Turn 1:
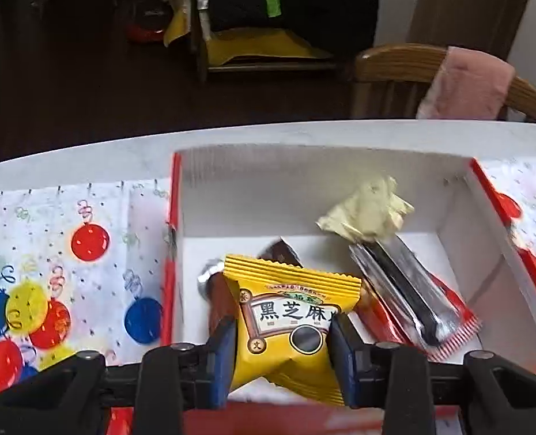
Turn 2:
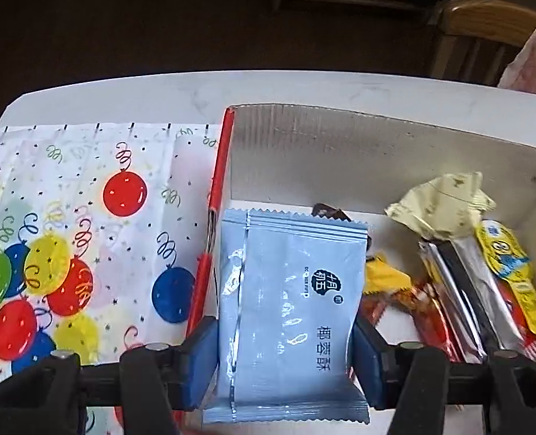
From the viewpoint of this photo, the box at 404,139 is 30.0 cm away.
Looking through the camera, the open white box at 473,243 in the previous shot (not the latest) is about 37.6 cm away.
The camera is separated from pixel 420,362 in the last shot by 9.5 cm.
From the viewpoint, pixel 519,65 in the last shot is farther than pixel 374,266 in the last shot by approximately 37.9 cm.
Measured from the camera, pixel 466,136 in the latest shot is 29.1 cm away.
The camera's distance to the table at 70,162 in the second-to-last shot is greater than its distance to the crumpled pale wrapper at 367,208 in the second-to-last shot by 12.3 cm.
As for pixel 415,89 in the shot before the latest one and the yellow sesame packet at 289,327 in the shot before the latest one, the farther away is pixel 415,89 in the shot before the latest one.
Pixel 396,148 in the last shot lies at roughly 30.7 cm from the camera.
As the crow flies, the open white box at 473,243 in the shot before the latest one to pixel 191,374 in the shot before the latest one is 34.7 cm.
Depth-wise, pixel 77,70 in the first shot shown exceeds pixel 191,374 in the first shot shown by 198.1 cm.
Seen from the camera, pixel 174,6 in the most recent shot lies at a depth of 183.7 cm.
